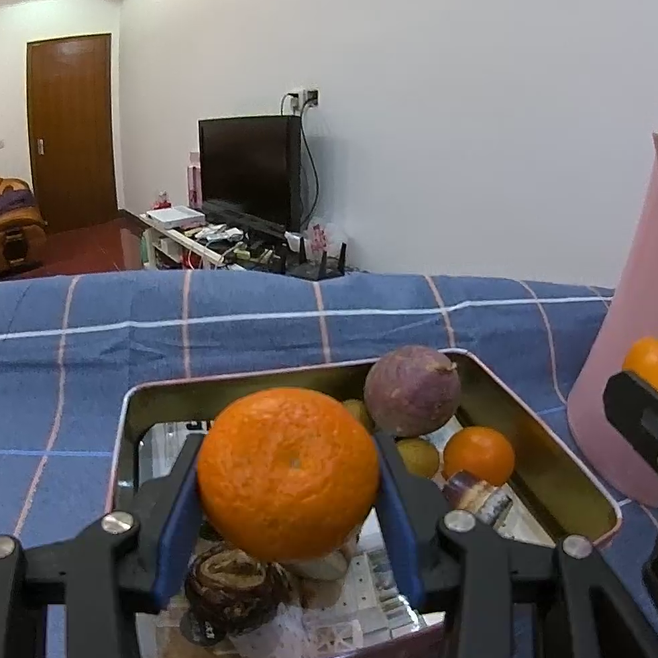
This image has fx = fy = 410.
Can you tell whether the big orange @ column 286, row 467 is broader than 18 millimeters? yes
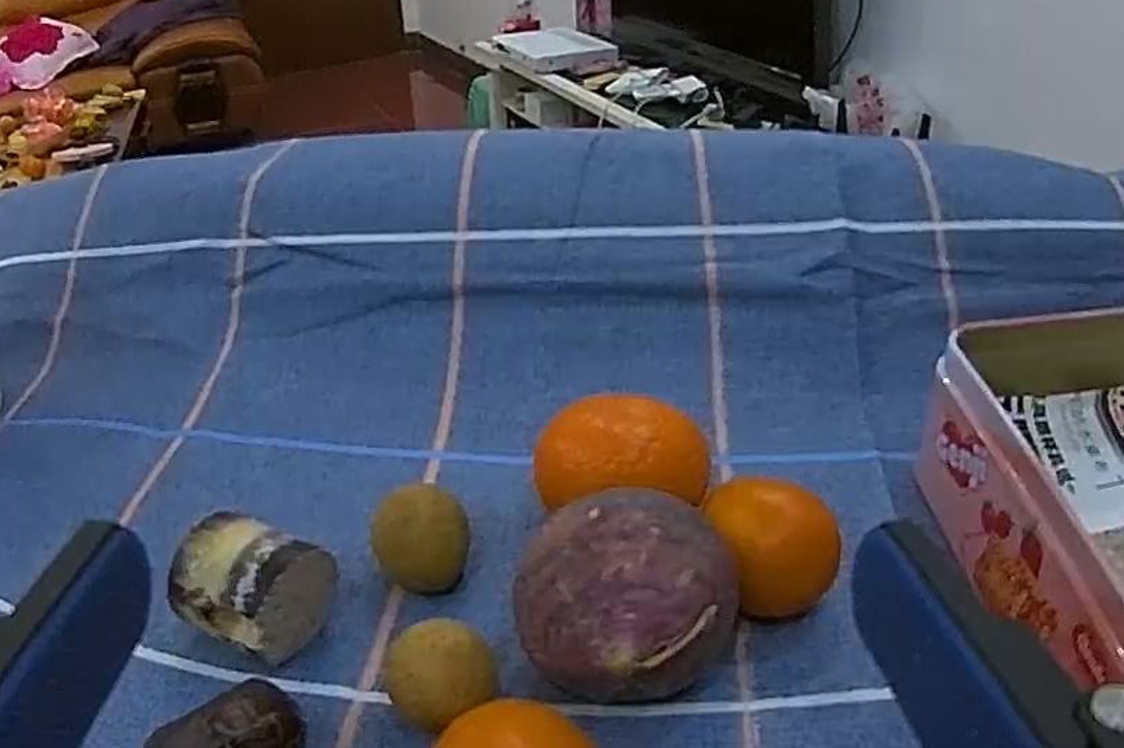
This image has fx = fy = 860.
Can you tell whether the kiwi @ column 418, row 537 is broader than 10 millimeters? yes
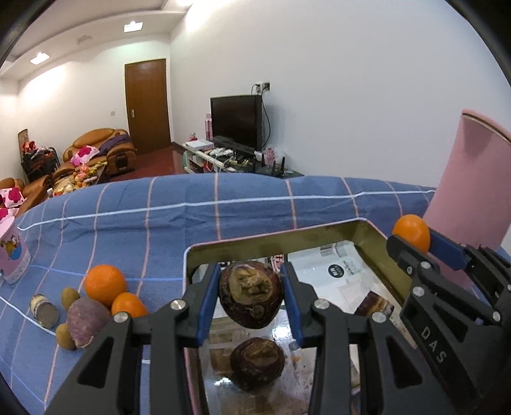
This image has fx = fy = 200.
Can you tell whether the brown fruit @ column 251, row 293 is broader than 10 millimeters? yes
